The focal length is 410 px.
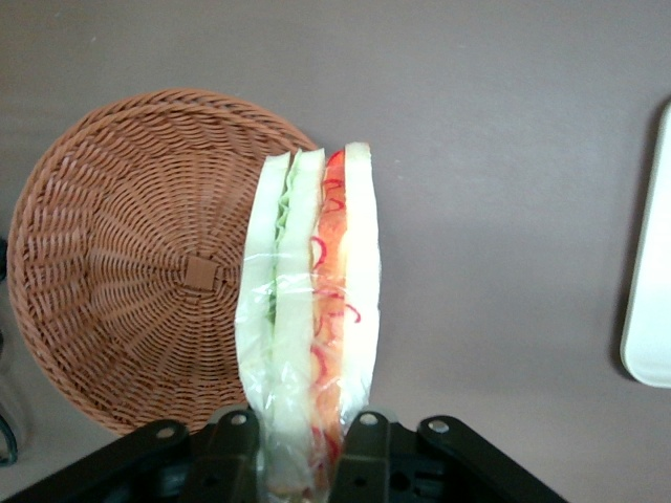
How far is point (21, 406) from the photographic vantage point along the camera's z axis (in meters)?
0.40

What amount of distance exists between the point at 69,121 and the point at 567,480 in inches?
22.56

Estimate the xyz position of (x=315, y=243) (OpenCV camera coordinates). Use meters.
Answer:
(-0.008, -0.005, 0.147)

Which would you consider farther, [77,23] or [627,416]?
[627,416]

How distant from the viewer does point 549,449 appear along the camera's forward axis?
1.279 ft

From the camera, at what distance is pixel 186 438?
0.11m

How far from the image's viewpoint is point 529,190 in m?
0.36

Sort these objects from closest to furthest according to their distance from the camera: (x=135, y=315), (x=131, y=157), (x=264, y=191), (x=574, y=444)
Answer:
(x=264, y=191), (x=131, y=157), (x=135, y=315), (x=574, y=444)

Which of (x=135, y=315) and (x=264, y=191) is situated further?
(x=135, y=315)

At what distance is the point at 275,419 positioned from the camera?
115mm

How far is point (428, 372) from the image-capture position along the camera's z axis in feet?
1.26

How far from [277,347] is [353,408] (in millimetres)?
30

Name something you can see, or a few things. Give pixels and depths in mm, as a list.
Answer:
- tray [651, 313]: 366 mm
- wrapped wedge [311, 313]: 132 mm
- basket [126, 252]: 354 mm

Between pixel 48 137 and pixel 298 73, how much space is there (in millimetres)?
230

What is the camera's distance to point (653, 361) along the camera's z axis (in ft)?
1.22

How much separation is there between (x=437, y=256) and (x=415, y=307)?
51 millimetres

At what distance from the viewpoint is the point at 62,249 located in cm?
34.4

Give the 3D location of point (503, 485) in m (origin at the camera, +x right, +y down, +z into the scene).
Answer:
(0.036, 0.050, 0.089)
